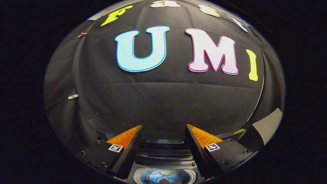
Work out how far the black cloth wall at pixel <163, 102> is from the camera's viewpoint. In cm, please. I'd estimate 46.0 cm.
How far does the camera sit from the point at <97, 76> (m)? About 0.413 m from the camera.
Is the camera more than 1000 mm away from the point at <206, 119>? no
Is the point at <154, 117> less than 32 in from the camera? yes
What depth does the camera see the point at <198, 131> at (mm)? 114 mm or so.
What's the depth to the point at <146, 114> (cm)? Estimated at 49.0 cm.
